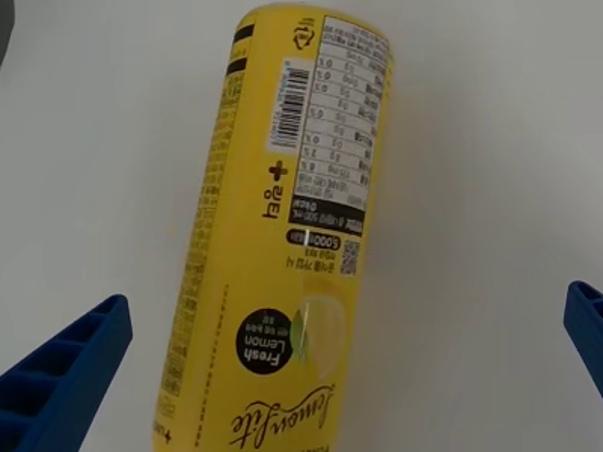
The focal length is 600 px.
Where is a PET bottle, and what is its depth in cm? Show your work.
Location: (275, 255)
Opposite edges: (177, 298), (352, 332)
Size in pixels = sqrt((352 - 177)**2 + (332 - 298)**2) = 178 px
Actual size ~ 6.1 cm
Distance = focal length * actual size / size in pixels = 600 * 6.1 / 178 = 20.6 cm
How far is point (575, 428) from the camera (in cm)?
20.9
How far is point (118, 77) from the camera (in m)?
0.300
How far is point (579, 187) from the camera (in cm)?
23.0
